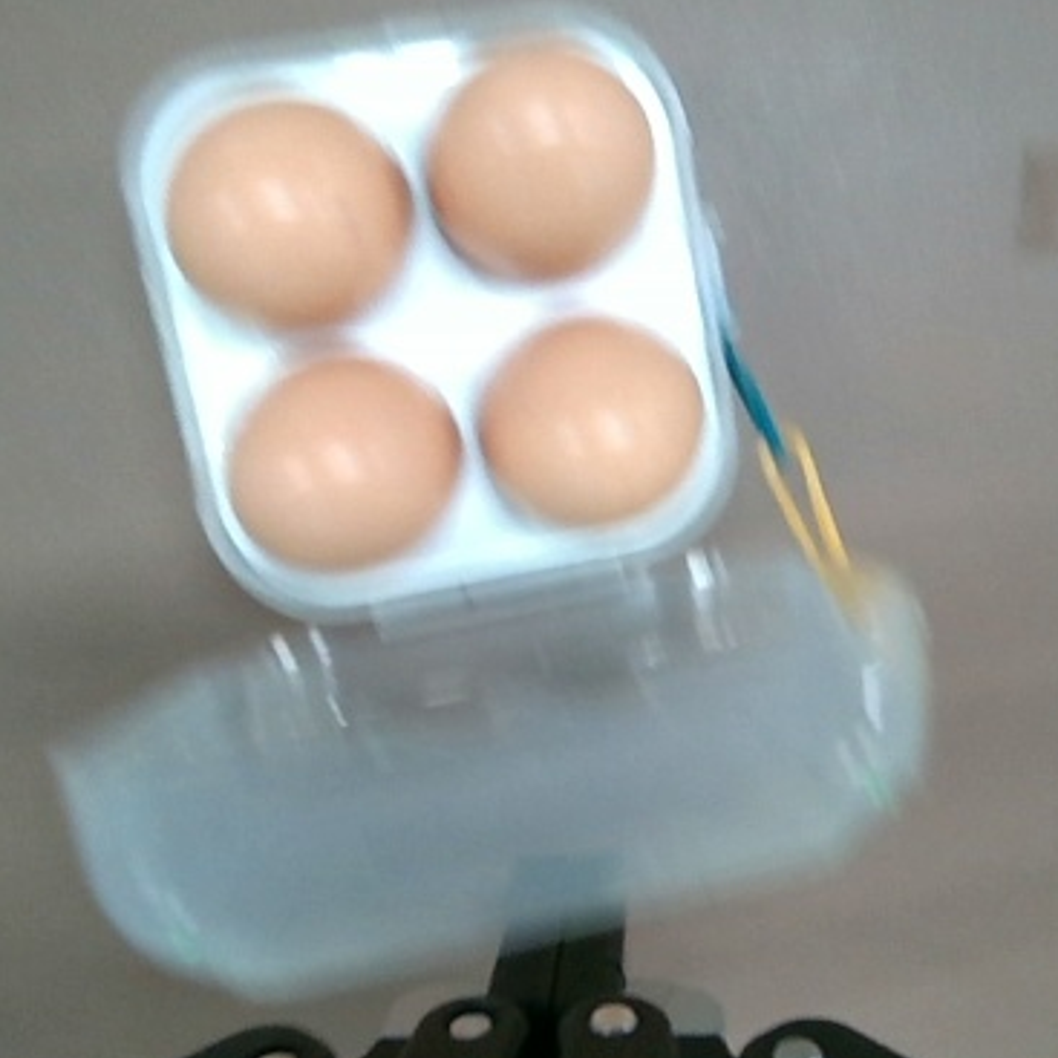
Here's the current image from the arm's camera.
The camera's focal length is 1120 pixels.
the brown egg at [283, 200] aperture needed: 4.0 centimetres.
